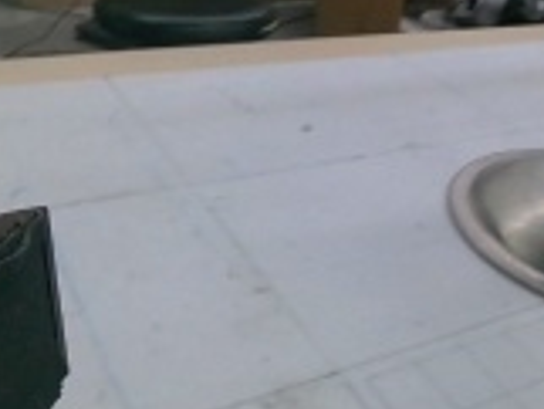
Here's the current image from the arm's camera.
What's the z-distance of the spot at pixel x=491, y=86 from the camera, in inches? 18.4
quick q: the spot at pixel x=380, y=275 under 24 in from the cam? Yes.
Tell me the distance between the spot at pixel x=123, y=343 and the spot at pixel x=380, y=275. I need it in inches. 3.9
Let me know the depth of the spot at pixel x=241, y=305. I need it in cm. 25.7
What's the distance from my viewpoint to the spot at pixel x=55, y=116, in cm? 37.4
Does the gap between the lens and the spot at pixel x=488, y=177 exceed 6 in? Yes.
